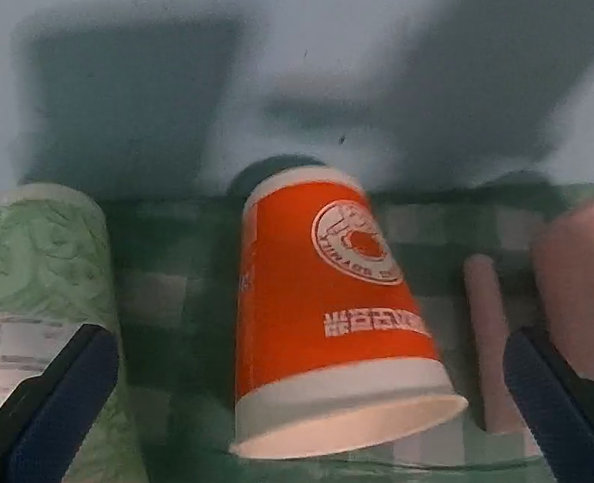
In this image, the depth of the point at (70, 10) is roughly 5.6 inches.
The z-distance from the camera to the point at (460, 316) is 9.2 inches.
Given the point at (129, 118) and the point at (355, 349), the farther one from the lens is the point at (129, 118).
